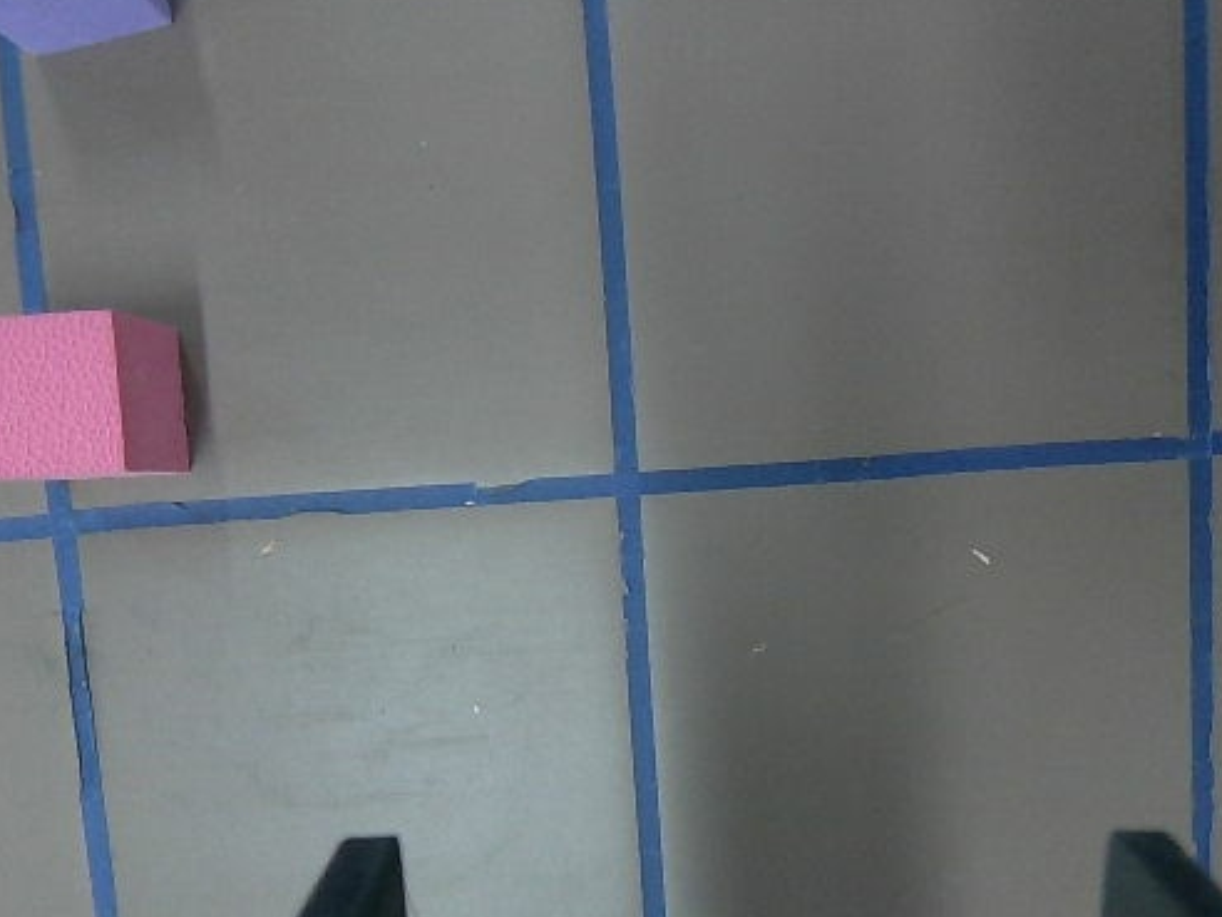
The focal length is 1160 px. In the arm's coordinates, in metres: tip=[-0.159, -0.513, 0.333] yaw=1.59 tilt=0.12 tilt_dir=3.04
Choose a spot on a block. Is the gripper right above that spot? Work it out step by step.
Block: pixel (70, 393)
Spot straight below the gripper: (704, 598)
Gap right in the image: about -0.231 m
Gap up in the image: about 0.085 m
Image right, in the arm's axes = (cos(yaw), sin(yaw)) = (cos(1.59), sin(1.59)) = (-0.019, 1.000)
Image up, in the arm's axes = (-sin(yaw), cos(yaw)) = (-1.000, -0.019)
Move = gap right * image right + gap up * image up = -0.231 * (-0.019, 1.000) + 0.085 * (-1.000, -0.019) = (-0.081, -0.233) m
Goal = tip + move = (-0.159, -0.513) + (-0.081, -0.233) = (-0.240, -0.746) m
Length of the move = sqrt((-0.081)^2 + (-0.233)^2) = 0.247 m
Lined up (within 0.02 m)? 0.247 >= 0.02, so no
